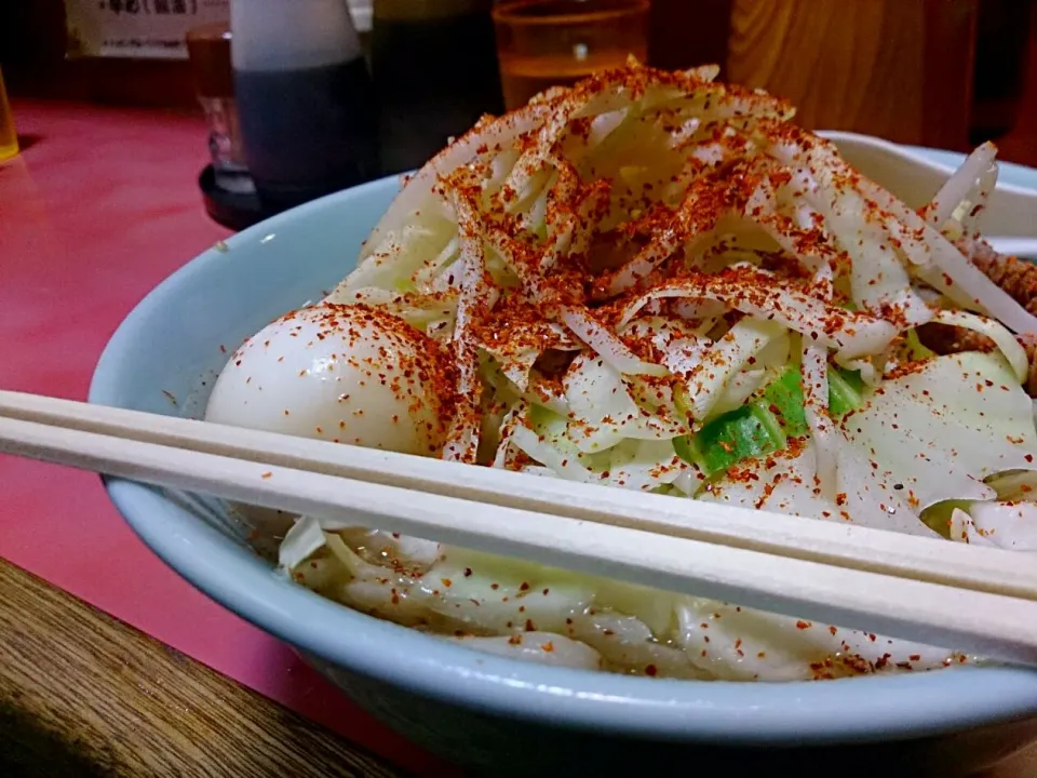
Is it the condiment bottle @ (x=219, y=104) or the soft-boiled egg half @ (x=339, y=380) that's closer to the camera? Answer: the soft-boiled egg half
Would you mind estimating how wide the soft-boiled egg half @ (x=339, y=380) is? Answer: 4.6 cm
